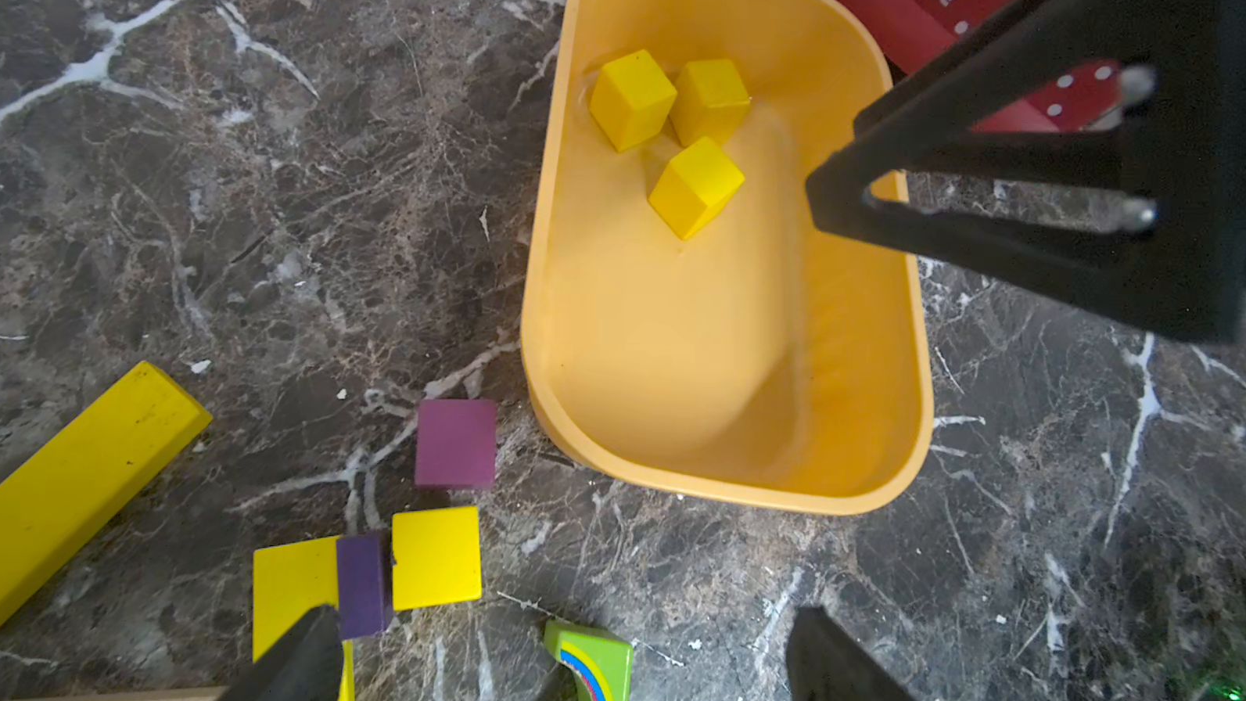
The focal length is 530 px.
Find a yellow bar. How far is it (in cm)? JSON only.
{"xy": [26, 528], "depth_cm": 17.6}
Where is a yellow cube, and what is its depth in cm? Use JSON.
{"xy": [636, 91], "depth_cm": 26.7}
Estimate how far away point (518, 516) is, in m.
0.224
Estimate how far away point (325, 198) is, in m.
0.250
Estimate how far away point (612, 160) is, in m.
0.287
